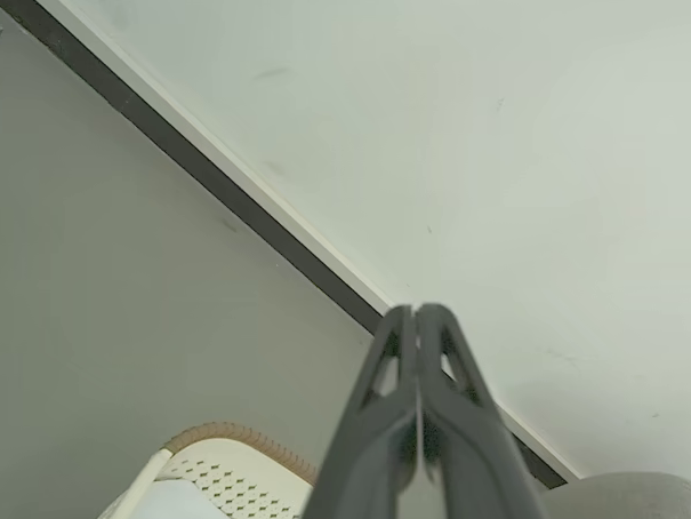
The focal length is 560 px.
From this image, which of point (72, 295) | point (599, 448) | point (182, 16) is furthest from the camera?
point (599, 448)

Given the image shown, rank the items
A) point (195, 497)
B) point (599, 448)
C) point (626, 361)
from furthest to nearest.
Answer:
point (599, 448), point (626, 361), point (195, 497)

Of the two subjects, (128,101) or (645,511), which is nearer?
(645,511)

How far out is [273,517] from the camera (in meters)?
0.51

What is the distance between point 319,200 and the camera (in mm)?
774

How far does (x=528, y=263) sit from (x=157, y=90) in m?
0.53

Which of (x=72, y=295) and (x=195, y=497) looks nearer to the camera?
(x=195, y=497)

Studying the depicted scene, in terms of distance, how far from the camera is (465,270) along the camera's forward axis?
780 millimetres

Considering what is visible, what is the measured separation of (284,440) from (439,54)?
1.582 ft

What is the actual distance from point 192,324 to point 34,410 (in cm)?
19.5

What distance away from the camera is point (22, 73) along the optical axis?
2.271 feet

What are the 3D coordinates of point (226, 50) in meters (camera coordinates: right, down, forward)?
(-0.139, -0.249, 0.691)

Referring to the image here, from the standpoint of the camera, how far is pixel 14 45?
70.3 cm

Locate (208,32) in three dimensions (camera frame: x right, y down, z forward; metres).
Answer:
(-0.159, -0.268, 0.684)

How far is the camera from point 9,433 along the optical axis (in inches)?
18.96

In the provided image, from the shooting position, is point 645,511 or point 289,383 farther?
point 289,383

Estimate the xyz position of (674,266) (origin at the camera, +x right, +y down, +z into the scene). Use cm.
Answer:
(43.6, 0.9, 69.5)

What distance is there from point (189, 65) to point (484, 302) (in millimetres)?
504

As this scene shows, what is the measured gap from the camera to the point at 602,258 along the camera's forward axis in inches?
28.19

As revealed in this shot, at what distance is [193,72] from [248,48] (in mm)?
82

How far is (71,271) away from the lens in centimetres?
60.1

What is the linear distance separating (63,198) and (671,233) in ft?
2.37

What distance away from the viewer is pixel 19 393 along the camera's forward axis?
504mm
